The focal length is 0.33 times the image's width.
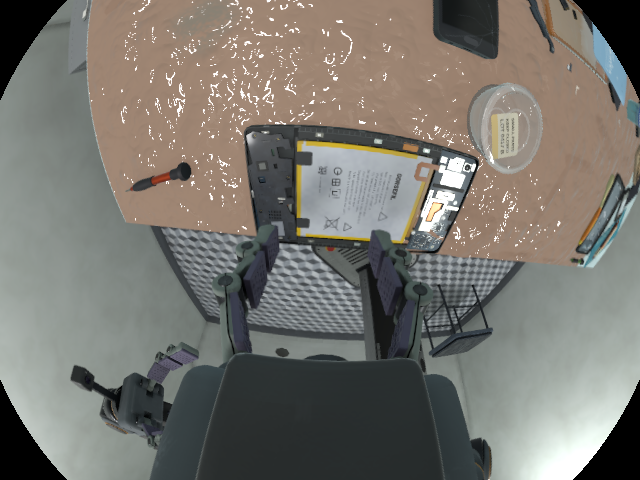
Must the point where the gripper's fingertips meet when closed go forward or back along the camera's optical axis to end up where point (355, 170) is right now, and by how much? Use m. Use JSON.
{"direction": "forward", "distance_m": 0.026}

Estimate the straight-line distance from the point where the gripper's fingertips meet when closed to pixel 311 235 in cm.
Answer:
7.7

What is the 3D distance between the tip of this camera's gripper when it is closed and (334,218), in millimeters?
67

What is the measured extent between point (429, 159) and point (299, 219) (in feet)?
0.432

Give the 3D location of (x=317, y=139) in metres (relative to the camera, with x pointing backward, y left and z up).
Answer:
(-0.149, 0.002, 0.077)

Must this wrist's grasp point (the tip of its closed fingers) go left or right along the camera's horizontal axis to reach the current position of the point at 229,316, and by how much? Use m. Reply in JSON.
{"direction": "left", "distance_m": 0.039}

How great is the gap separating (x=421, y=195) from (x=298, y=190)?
0.371 ft

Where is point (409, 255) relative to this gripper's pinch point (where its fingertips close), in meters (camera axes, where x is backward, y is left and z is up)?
(0.023, -0.050, -0.001)

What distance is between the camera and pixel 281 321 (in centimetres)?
200.2

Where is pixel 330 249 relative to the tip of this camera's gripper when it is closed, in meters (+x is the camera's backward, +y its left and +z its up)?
(-0.793, -0.044, -0.035)

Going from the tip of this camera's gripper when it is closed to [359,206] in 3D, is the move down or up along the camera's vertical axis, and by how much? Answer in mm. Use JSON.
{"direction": "up", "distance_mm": 38}

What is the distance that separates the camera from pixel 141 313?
3.319ft

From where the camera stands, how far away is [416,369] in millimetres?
26

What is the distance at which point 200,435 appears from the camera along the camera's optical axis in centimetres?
2.6

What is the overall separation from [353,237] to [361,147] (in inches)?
3.68

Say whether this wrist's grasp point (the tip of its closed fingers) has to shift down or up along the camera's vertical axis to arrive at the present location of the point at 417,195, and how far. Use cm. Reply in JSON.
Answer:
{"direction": "up", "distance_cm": 4.9}

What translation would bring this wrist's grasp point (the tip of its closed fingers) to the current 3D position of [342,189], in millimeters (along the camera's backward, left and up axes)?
(-38, -17, 51)

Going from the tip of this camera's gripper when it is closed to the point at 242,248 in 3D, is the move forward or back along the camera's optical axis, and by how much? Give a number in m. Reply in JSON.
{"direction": "back", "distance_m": 0.023}

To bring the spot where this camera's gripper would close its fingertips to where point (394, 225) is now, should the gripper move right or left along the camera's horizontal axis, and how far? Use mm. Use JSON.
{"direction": "right", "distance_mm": 72}

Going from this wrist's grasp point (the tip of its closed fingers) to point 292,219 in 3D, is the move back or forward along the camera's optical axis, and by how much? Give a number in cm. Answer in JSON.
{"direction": "forward", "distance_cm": 6.1}
